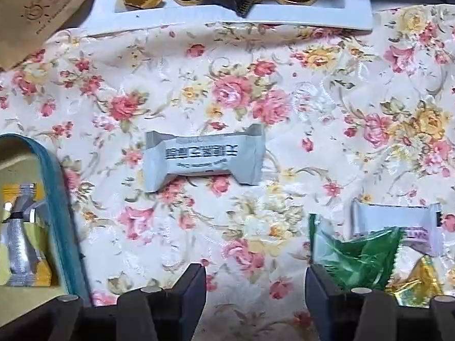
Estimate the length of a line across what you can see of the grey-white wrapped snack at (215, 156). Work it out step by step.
Real size ~ 7.9 cm
Edge pixels: (142, 162), (264, 153)
Size in the image = sqrt((264 - 142)**2 + (162 - 153)**2) = 122 px
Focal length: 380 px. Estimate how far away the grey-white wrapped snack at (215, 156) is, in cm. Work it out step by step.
Depth = focal length * real size / size in the image = 380 * 7.9 / 122 = 24.6 cm
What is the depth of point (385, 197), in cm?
24.1
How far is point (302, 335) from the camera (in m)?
0.218
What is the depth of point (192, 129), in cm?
25.5
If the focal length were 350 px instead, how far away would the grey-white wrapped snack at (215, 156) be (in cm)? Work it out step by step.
Depth = focal length * real size / size in the image = 350 * 7.9 / 122 = 22.7 cm
